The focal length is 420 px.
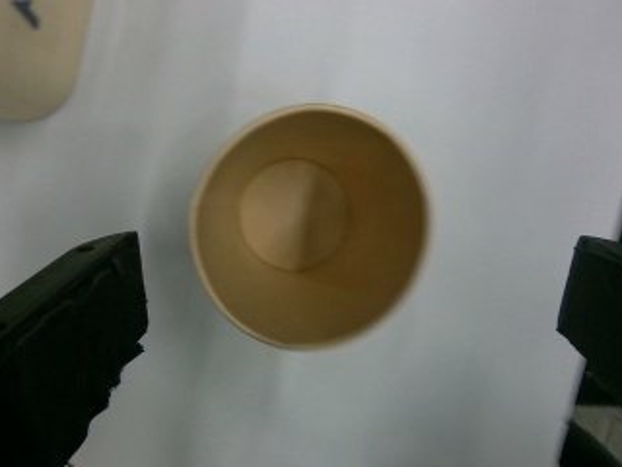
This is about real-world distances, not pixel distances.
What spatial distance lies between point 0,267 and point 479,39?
25.2 cm

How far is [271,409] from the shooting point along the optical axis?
21.6 centimetres

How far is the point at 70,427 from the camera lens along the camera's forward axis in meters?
0.066

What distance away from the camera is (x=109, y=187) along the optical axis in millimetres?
195

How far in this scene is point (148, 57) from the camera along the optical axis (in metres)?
0.191

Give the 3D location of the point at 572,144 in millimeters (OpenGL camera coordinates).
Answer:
(137, 47, -220)

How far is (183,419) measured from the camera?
0.210 meters

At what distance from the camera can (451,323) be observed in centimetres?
22.3

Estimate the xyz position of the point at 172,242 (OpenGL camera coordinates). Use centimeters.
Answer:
(-6.6, -0.4, -20.1)

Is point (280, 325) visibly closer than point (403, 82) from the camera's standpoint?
Yes

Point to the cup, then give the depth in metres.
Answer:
(310, 226), 0.204 metres

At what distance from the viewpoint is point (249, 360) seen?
0.694ft

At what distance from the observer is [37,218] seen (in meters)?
0.192

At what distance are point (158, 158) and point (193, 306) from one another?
72 millimetres

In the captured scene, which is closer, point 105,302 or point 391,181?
point 105,302

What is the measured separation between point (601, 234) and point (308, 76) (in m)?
0.178

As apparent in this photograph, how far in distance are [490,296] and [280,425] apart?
12.9 centimetres

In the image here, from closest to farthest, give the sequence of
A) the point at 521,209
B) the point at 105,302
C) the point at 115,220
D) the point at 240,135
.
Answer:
1. the point at 105,302
2. the point at 240,135
3. the point at 115,220
4. the point at 521,209
